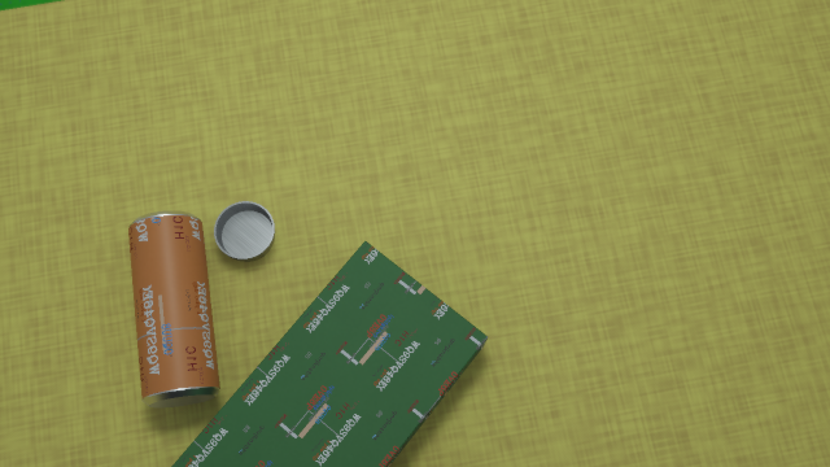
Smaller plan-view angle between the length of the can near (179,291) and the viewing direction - 10°
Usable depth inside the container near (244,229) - 1.4 cm
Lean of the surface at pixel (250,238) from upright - 90°
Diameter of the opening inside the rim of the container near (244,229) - 4.3 cm
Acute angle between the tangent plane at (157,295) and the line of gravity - 82°
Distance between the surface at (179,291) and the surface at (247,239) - 7.8 cm
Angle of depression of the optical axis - 73°
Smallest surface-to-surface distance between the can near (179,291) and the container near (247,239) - 0.8 cm
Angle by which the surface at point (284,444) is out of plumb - 90°
